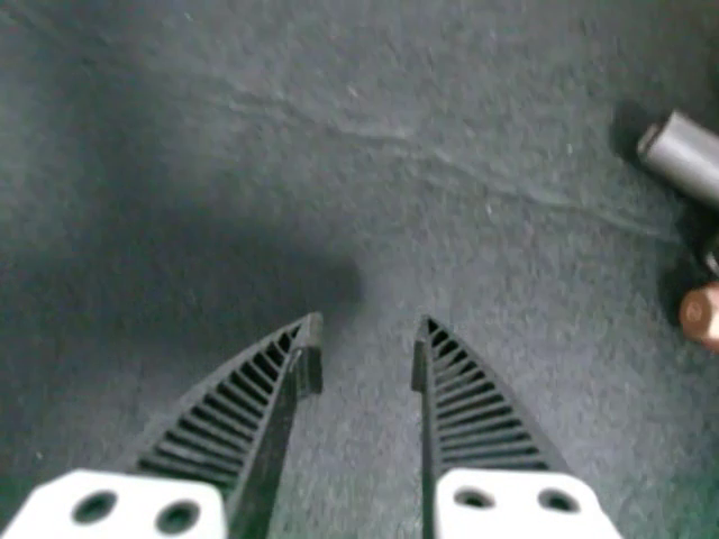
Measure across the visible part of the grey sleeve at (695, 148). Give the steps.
Physical size ~ 1.8 cm
Edge pixels: (673, 184), (707, 130)
Apparent size = sqrt((707 - 673)**2 + (184 - 130)**2) = 64 px
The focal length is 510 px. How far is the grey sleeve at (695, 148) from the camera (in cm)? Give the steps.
Depth = focal length * physical size / apparent size = 510 * 1.8 / 64 = 14.3 cm
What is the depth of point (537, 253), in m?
0.158
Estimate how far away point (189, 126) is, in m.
0.163
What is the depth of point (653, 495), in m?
0.146
